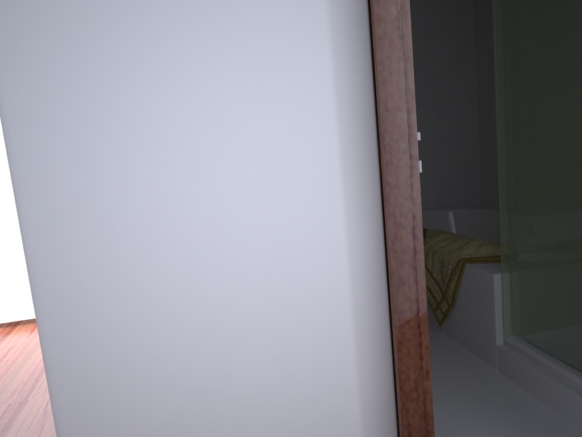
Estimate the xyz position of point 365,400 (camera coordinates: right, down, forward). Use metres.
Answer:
(0.17, 0.42, 1.17)

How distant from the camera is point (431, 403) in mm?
1154

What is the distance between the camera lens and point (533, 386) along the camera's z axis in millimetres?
2025

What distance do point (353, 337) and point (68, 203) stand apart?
67 centimetres

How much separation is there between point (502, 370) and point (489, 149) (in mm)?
2150

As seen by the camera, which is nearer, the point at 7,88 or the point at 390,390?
the point at 7,88

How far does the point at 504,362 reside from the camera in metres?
2.21

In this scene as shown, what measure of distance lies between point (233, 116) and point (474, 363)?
1.88 m

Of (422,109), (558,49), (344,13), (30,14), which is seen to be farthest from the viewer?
(422,109)

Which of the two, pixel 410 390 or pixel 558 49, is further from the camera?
pixel 558 49

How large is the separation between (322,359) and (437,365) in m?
1.44

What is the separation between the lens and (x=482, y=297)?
7.60ft

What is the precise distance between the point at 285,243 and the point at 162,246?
0.26m

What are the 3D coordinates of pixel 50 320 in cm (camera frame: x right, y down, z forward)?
(-48, 20, 101)

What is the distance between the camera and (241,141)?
3.41 feet

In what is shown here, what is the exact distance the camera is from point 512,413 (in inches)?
76.1

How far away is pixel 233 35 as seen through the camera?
3.32 feet

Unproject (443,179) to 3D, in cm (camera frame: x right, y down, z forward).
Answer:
(122, -31, 402)

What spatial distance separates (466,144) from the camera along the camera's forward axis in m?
4.03

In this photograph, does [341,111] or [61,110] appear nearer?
[61,110]

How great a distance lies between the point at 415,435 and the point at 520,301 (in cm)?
122

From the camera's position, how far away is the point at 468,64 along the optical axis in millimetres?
3941

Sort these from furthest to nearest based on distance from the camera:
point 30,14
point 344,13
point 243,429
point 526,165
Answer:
1. point 526,165
2. point 243,429
3. point 344,13
4. point 30,14
